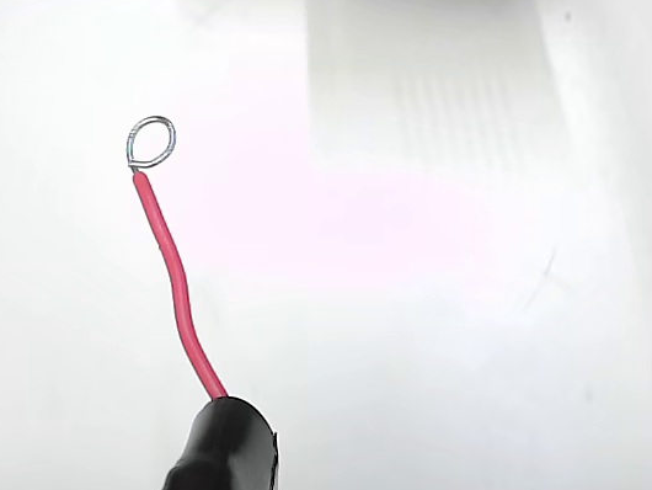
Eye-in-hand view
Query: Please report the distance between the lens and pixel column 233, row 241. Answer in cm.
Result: 28.1 cm
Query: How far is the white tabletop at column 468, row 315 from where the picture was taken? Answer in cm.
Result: 26.5 cm
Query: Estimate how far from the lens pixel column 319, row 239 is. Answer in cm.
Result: 27.9 cm
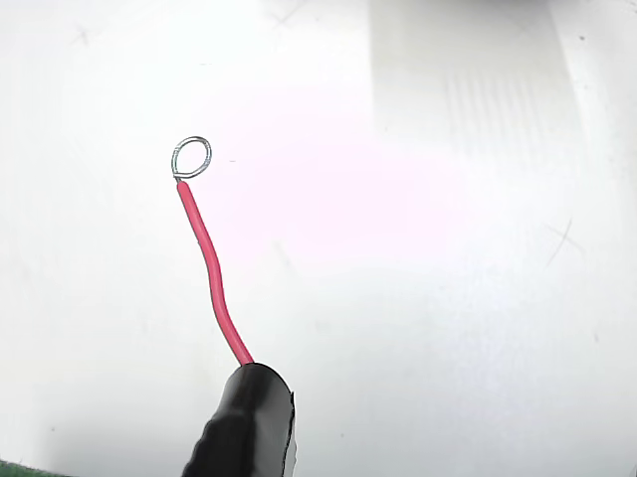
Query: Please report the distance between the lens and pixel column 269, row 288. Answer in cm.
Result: 25.7 cm
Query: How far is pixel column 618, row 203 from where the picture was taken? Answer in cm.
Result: 26.3 cm
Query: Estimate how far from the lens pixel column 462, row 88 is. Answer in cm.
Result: 29.0 cm
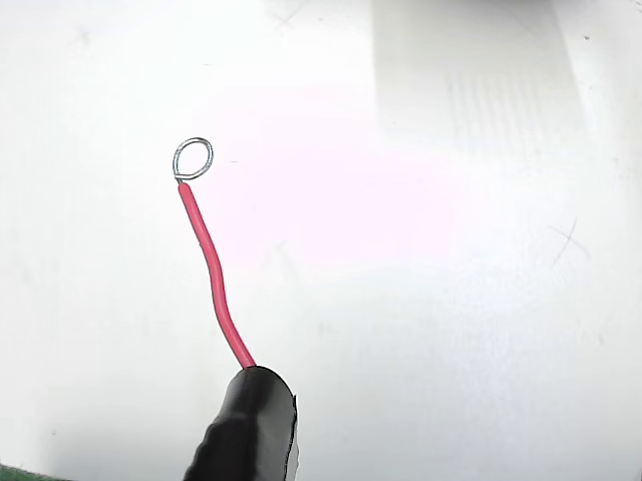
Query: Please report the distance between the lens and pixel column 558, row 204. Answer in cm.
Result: 26.4 cm
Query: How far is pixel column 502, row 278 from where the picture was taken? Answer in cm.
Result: 25.2 cm
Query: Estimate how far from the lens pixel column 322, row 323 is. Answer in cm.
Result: 25.0 cm
